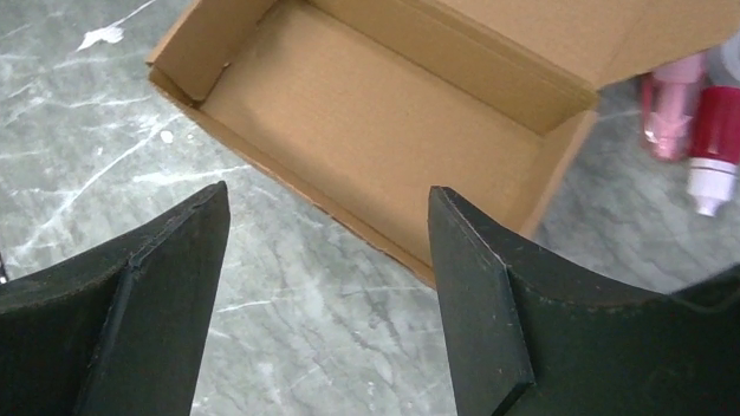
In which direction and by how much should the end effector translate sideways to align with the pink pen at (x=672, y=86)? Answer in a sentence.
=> The sideways correction needed to align the end effector with the pink pen at (x=672, y=86) is 15.9 cm right.
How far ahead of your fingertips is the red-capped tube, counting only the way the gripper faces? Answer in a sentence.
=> Moving straight along its axis, the tool tip reaches the level of the red-capped tube after 6.0 cm.
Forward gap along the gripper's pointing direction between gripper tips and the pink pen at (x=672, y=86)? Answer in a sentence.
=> The axial distance from the jaws to the pink pen at (x=672, y=86) is 9.2 cm.
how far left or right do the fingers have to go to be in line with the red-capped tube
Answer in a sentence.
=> In the left-right direction, the red-capped tube is displaced from the claw by 17.1 cm right.
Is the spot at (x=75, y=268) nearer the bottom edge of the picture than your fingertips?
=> Yes.
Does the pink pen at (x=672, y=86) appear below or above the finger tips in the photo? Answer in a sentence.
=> In the photo, the pink pen at (x=672, y=86) is above the finger tips.
